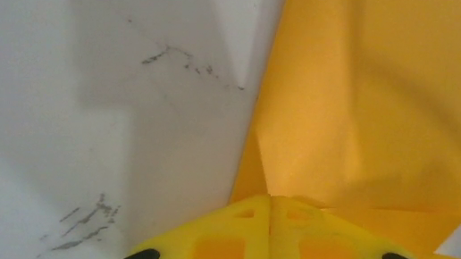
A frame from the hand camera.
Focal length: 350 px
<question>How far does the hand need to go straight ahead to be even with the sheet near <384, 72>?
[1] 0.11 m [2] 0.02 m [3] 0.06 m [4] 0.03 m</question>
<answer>4</answer>
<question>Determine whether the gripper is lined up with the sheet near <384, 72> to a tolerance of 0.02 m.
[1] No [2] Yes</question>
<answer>1</answer>
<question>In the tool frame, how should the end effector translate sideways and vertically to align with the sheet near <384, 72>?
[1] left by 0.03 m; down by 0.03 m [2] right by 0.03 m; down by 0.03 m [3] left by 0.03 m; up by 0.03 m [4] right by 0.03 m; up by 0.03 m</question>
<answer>4</answer>
